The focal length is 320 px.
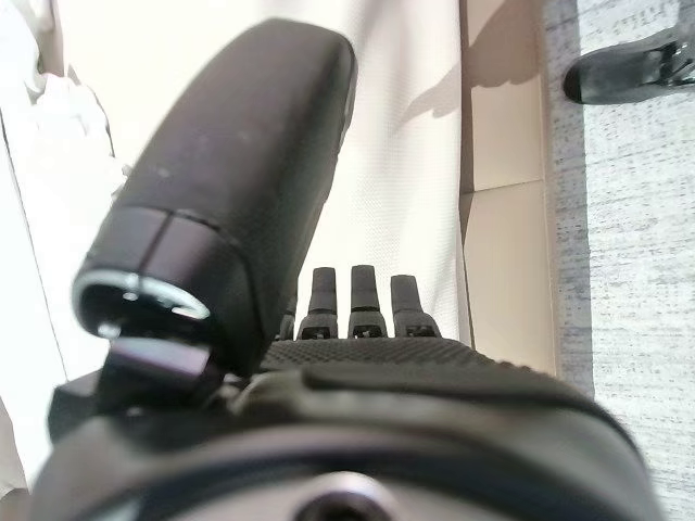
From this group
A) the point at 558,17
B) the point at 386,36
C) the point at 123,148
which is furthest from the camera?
the point at 558,17

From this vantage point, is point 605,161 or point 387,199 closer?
point 387,199

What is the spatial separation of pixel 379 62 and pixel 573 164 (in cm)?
49.8

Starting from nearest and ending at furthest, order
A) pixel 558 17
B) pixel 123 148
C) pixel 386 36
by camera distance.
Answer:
pixel 386 36 < pixel 123 148 < pixel 558 17

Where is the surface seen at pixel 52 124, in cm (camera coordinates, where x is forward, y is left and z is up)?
(44.6, 36.0, 17.8)

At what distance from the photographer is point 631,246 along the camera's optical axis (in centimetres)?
56.9

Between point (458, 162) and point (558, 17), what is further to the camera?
point (558, 17)

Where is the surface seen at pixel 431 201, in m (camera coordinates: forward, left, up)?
(0.337, -0.114, 0.057)

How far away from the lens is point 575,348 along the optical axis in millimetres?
651

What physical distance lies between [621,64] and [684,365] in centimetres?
51.6

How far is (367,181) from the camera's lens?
1.032 ft

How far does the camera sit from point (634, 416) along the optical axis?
2.027 feet

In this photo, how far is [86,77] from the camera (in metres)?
0.416

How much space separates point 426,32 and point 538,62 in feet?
0.557

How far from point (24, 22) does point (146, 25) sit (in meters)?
0.237

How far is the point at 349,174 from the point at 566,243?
0.539 m

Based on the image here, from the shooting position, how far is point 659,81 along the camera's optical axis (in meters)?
0.475

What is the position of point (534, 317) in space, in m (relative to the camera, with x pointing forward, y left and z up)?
(0.444, -0.288, -0.082)

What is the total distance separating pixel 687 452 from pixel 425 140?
0.782 metres

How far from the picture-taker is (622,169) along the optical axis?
554 mm

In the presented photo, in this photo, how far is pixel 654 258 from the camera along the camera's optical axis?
1.815ft

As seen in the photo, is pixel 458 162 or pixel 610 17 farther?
pixel 610 17

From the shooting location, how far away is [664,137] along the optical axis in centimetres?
51.5
